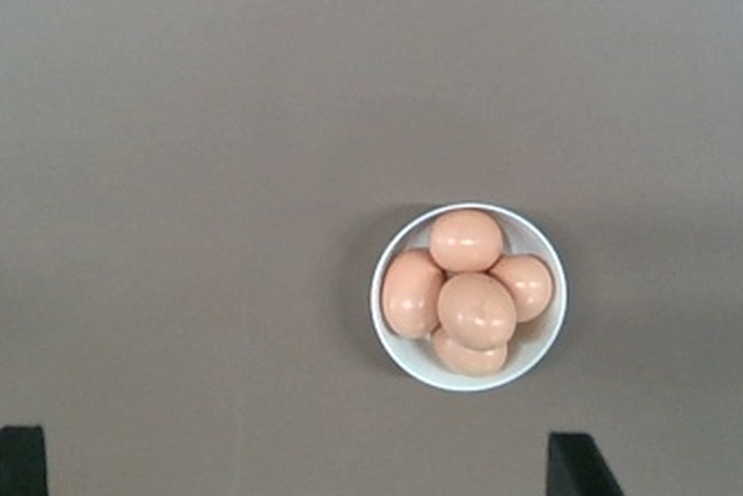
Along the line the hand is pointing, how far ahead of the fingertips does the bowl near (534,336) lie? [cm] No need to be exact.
Roughly 36 centimetres
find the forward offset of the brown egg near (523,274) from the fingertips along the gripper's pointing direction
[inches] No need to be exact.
Roughly 14 inches
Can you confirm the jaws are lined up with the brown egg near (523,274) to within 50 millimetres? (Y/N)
N
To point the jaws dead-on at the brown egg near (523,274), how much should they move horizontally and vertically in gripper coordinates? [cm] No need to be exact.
11 centimetres right / 6 centimetres down
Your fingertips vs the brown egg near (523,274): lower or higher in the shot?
Lower
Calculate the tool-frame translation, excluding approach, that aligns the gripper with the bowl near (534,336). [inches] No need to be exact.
5 inches right / 4 inches down
